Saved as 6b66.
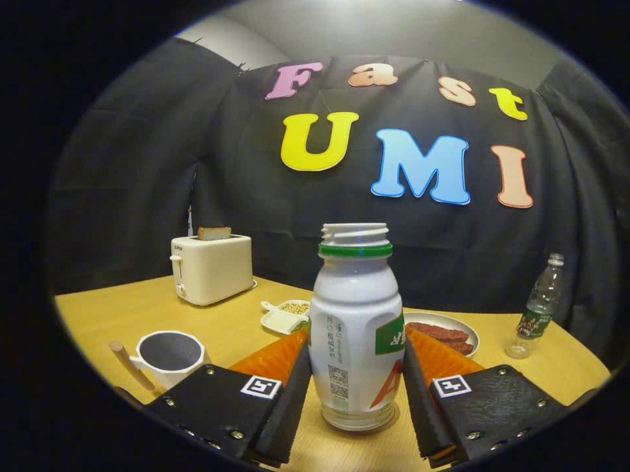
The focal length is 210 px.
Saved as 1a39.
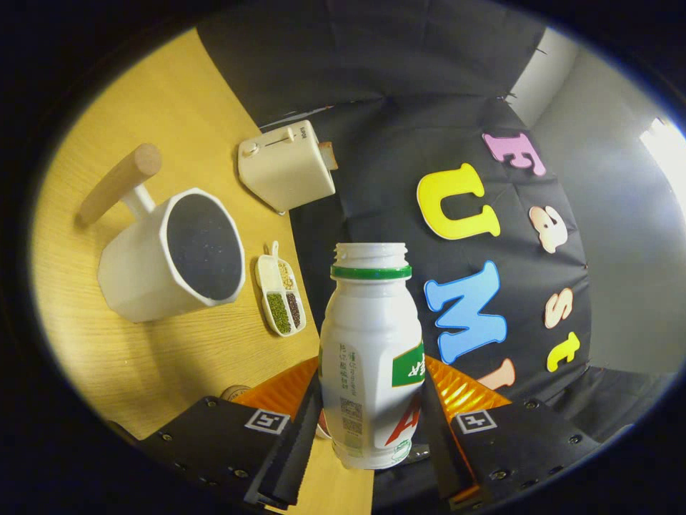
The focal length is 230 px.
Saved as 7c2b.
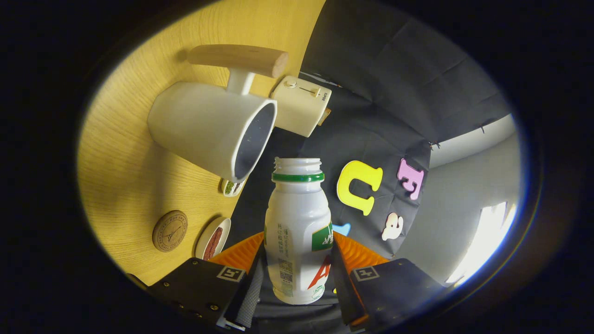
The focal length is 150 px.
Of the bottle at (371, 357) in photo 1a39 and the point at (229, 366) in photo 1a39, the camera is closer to the bottle at (371, 357) in photo 1a39.
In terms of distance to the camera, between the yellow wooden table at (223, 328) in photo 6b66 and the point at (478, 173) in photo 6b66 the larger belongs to the point at (478, 173) in photo 6b66.
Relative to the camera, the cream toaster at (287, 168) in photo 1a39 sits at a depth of 37 centimeters.
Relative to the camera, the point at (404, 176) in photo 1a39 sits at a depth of 72 centimeters.
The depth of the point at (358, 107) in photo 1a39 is 73 centimeters.
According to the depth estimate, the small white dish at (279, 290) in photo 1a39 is 38 centimeters from the camera.
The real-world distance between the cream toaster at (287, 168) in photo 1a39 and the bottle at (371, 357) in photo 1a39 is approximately 37 centimeters.
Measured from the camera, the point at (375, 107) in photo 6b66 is 65 centimeters away.
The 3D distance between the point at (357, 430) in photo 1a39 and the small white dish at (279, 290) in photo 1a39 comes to 31 centimeters.
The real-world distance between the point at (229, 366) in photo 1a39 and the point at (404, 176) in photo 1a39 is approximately 76 centimeters.
